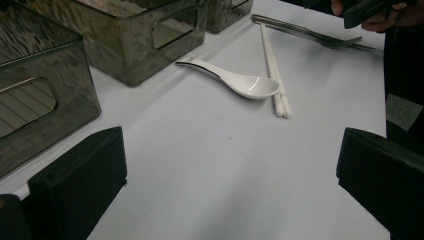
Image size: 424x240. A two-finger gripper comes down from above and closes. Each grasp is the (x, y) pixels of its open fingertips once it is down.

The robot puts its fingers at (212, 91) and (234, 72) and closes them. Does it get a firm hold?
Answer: Yes

